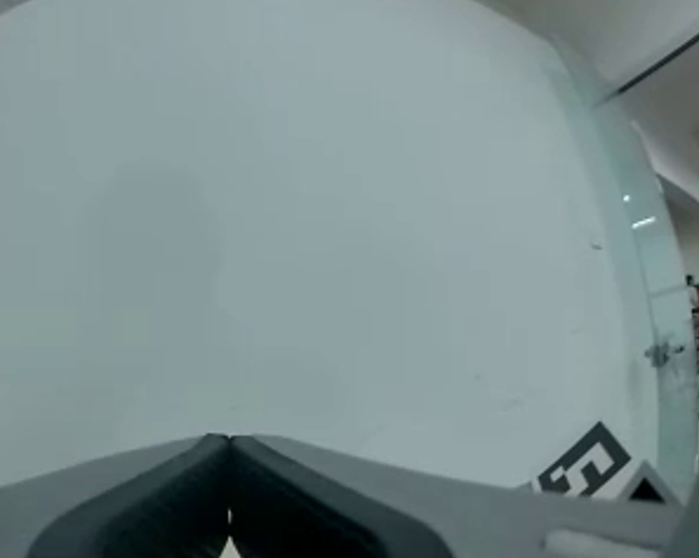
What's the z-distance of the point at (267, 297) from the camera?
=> 61.8 cm
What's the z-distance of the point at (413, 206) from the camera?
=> 84.2 cm
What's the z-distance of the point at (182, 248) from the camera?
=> 55.8 cm
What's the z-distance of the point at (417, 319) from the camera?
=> 77.6 cm
